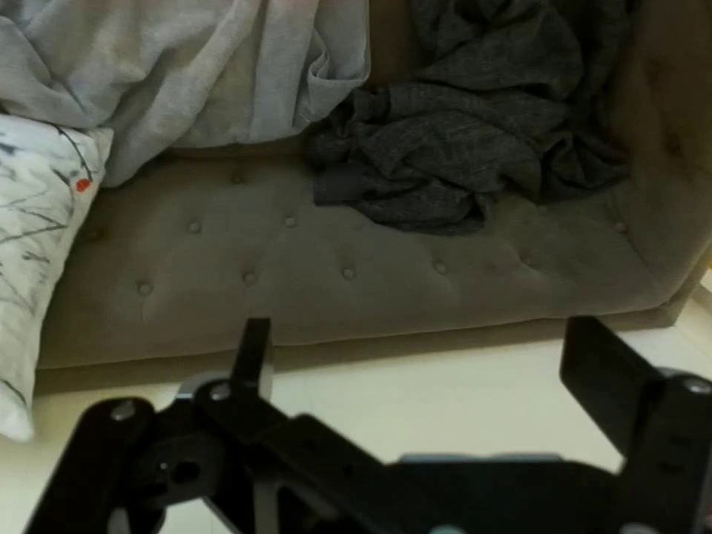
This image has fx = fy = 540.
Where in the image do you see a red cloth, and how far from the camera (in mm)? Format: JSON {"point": null, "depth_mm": null}
Estimate how far pixel (81, 398) lies from pixel (484, 283) in the physical scene. Answer in mm. Format: JSON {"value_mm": 696}
Pixel (587, 66) is how far from the crumpled charcoal cloth @ (470, 142)? Answer in mm. Format: JSON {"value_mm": 254}
